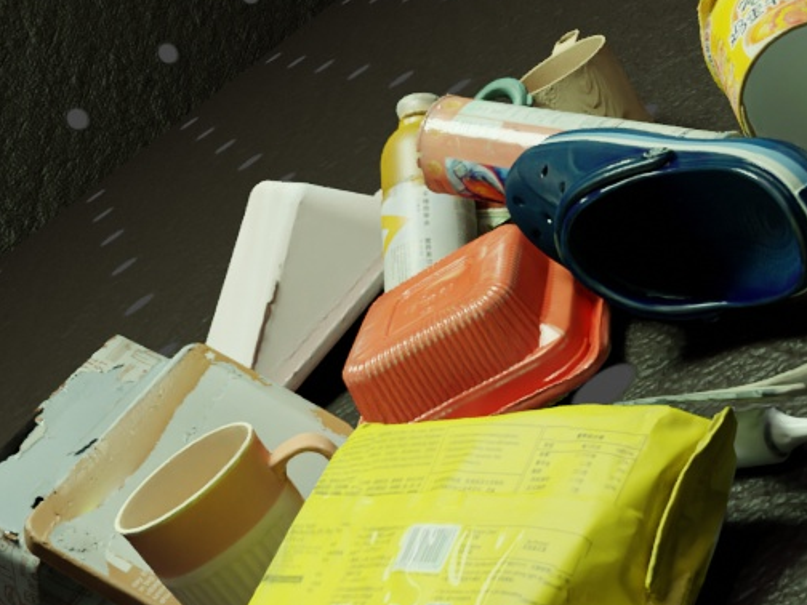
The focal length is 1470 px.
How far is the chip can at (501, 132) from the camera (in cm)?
94.8
